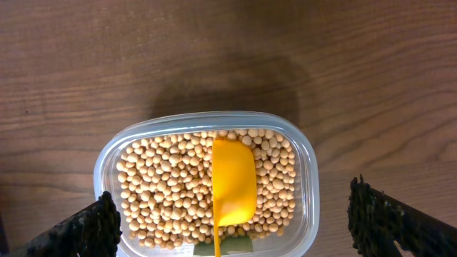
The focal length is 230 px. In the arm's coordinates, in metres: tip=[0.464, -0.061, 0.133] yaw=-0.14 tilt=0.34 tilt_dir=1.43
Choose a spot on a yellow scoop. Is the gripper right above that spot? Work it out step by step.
Yellow scoop: at (233, 168)
Spot straight below the gripper: (226, 168)
Gap right in the image ≈ 0.005 m
Gap up in the image ≈ 0.000 m
Image right, in the arm's axes = (cos(yaw), sin(yaw)) = (cos(-0.14), sin(-0.14)) = (0.990, -0.140)
Image up, in the arm's axes = (-sin(yaw), cos(yaw)) = (0.140, 0.990)
Move = gap right × image right + gap up × image up = 0.005 × (0.990, -0.140) + 0.000 × (0.140, 0.990) = (0.005, -0.001) m
New position = tip + move = (0.464, -0.061) + (0.005, -0.001) = (0.469, -0.062) m
Length of the move = √(0.005² + (-0.001)²) = 0.005 m
Lined up (within 0.02 m)? 0.005 < 0.02, so yes
